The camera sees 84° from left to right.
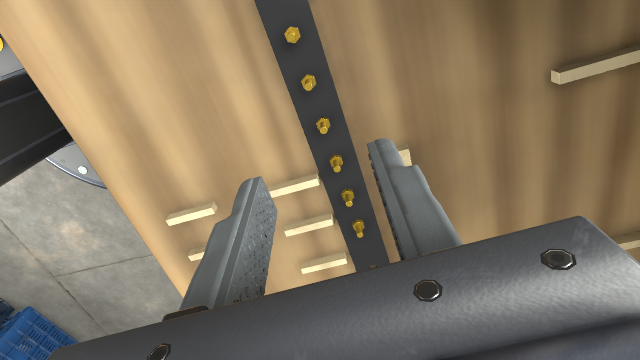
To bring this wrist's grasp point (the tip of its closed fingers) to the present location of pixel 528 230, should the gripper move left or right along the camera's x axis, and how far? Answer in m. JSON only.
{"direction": "right", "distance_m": 0.037}

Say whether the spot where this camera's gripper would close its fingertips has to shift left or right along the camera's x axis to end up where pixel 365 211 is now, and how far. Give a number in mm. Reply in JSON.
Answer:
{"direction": "right", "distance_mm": 36}

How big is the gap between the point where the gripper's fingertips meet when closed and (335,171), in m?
0.091

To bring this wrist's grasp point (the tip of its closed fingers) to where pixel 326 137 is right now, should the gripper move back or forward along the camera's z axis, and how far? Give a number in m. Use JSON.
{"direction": "forward", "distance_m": 0.094}

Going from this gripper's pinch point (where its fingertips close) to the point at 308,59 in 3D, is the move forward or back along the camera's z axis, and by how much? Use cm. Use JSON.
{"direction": "forward", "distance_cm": 6.9}

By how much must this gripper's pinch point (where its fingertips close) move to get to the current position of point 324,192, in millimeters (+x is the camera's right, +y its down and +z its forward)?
(4, 10, 122)

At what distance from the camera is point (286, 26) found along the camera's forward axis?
21.6 centimetres

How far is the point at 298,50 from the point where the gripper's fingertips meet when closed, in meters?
0.105

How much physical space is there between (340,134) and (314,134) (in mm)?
18

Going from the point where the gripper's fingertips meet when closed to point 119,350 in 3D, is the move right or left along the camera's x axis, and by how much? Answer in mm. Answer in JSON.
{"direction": "left", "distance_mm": 40}

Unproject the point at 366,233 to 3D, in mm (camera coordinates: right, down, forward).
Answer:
(38, 44, 291)

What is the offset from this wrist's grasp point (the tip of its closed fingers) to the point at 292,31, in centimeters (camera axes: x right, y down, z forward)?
(-1.6, -8.7, 5.4)

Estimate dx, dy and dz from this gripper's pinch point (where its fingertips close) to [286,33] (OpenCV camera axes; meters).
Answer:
(-0.020, -0.088, 0.058)

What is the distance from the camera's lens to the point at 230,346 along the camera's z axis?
0.204 ft

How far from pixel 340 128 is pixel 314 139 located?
0.020 m

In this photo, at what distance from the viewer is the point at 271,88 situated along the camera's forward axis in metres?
0.239

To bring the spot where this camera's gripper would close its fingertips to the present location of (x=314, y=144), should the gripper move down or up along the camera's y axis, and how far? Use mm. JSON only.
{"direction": "up", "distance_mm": 25}

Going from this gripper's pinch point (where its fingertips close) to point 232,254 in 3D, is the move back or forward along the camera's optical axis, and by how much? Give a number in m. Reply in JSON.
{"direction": "back", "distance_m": 0.046}

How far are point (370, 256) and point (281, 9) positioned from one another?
0.201 m

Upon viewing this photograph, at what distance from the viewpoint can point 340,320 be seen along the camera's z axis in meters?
0.060
